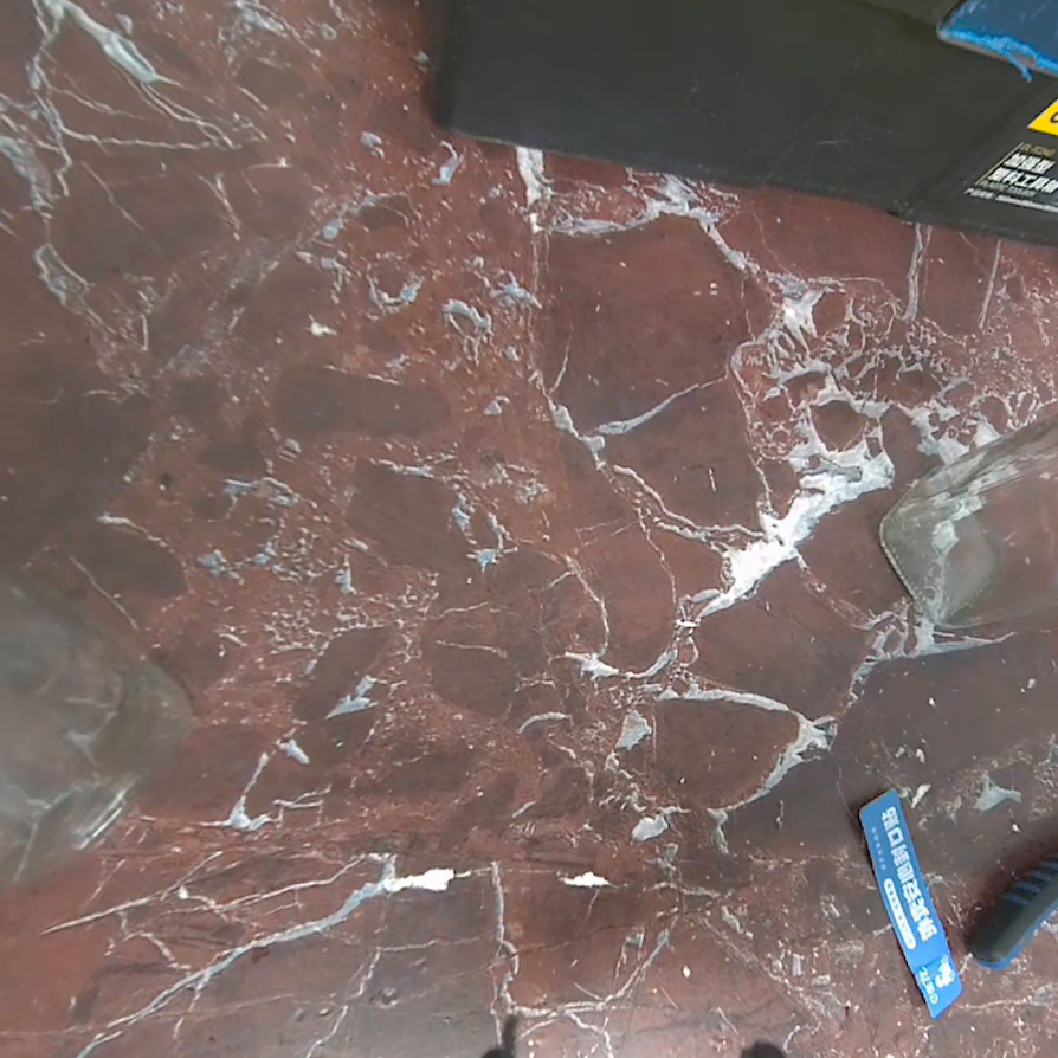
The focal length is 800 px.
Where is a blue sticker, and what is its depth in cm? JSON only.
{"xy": [895, 859], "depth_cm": 31.1}
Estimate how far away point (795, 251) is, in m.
0.33
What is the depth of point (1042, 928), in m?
0.34
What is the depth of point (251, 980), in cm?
22.6
